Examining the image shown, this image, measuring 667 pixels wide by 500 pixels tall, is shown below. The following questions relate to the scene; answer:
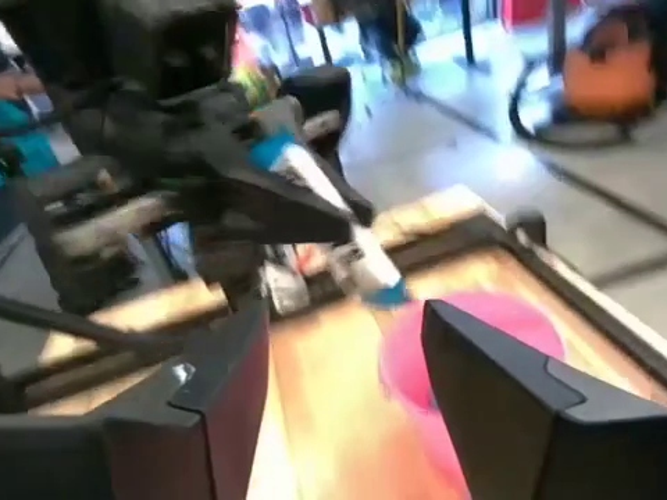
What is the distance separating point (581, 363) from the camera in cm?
47.1

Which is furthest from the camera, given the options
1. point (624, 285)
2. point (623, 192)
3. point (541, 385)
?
point (623, 192)

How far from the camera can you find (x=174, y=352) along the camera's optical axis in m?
0.621

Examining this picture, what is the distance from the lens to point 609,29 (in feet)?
8.581

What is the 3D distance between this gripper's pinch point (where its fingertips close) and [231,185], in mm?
103

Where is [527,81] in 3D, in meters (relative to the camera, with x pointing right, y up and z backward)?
(1.365, 1.192, -3.231)

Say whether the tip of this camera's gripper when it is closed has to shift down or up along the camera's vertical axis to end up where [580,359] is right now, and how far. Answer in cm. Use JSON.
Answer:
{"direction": "down", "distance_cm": 9.4}

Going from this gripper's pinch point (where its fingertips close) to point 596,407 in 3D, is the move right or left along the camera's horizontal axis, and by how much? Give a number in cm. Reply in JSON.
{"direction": "right", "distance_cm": 3.0}

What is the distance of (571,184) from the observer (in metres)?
2.338

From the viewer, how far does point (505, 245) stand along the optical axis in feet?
2.103

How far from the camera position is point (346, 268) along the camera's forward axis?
18.3 centimetres

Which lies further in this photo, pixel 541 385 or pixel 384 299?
pixel 384 299

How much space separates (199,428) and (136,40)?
198 millimetres

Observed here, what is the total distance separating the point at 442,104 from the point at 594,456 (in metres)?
4.049

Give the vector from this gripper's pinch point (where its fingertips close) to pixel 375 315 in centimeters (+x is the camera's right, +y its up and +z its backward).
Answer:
(5.0, -6.9, -49.5)

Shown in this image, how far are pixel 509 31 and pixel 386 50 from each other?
1602mm

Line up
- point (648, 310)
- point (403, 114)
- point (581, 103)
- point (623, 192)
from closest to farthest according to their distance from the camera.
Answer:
point (648, 310)
point (623, 192)
point (581, 103)
point (403, 114)

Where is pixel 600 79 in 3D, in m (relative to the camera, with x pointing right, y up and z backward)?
(1.567, 0.999, -2.696)

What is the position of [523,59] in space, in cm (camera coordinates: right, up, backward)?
(173.7, 175.4, -419.7)

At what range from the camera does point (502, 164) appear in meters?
2.699

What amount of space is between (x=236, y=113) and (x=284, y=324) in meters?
0.451

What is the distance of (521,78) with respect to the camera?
3207mm

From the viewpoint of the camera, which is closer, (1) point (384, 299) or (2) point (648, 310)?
(1) point (384, 299)

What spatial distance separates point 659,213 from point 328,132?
2202mm

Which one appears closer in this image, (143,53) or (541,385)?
(541,385)

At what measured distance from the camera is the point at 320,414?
0.493 meters
